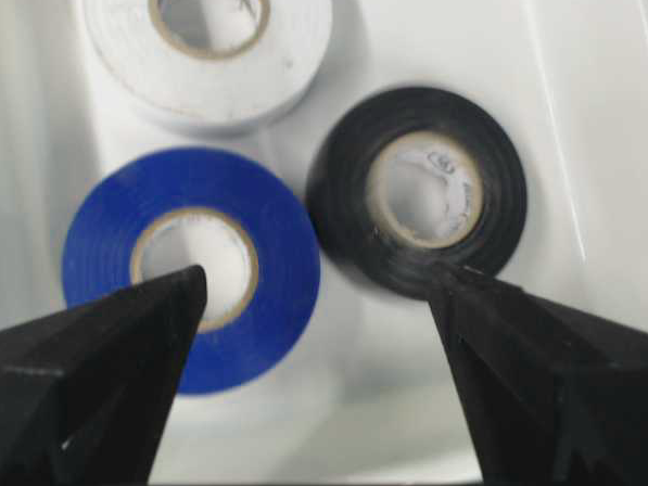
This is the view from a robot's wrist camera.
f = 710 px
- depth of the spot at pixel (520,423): 12.0 cm
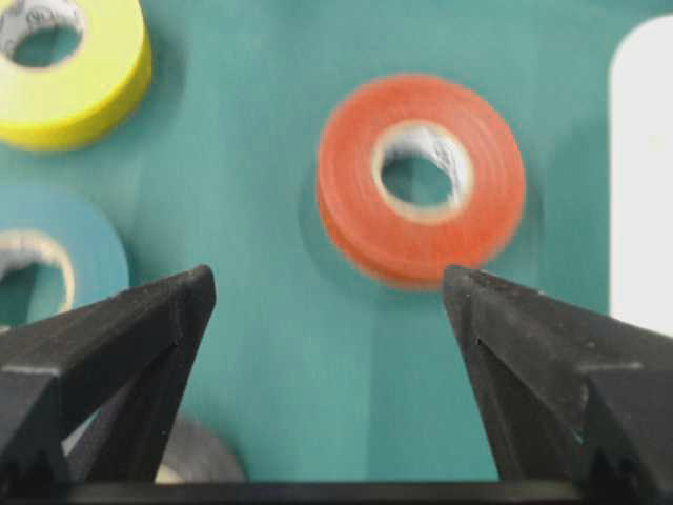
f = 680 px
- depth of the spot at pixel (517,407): 12.3 cm
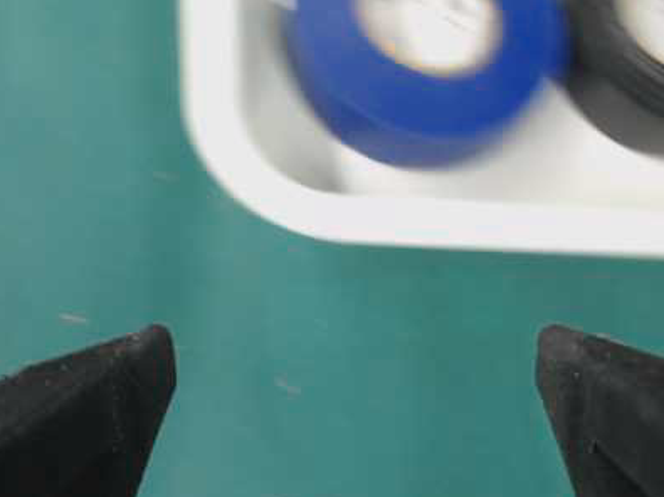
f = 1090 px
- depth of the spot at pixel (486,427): 27.6 cm
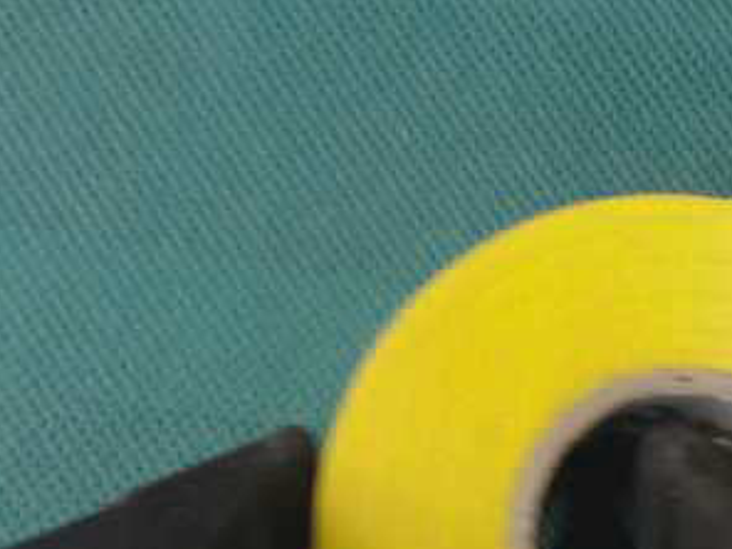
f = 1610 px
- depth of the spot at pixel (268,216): 17.4 cm
